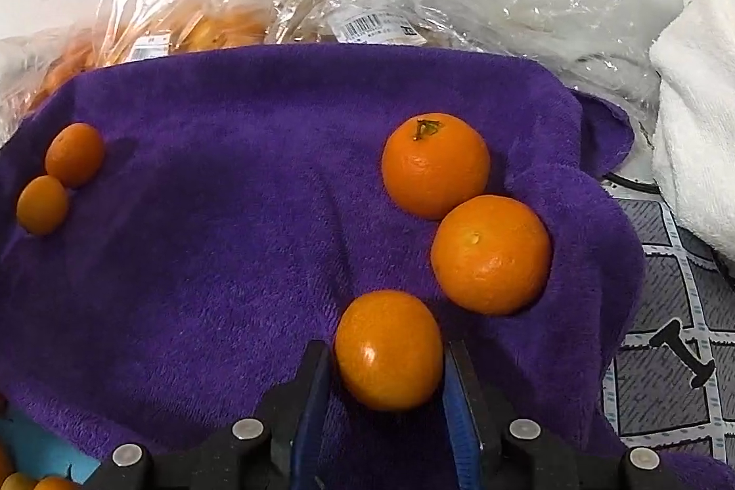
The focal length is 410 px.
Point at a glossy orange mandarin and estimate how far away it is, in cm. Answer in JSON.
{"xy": [389, 350], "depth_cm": 9.7}
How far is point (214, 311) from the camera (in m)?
0.144
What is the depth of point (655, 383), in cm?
11.8
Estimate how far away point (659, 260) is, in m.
0.144
